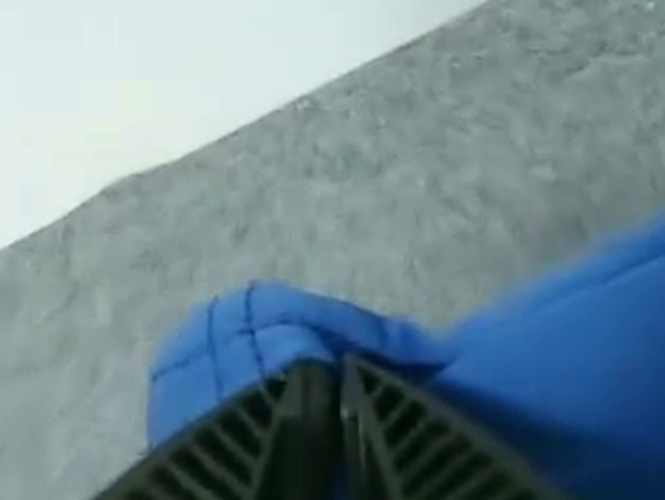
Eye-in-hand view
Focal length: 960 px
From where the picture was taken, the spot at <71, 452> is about 13.8 inches away.
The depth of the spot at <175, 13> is 13.9 inches.
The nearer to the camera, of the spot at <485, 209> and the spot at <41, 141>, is the spot at <485, 209>.
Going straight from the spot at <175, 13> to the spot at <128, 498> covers 10.9 inches.
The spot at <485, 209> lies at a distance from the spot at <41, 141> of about 7.0 inches.
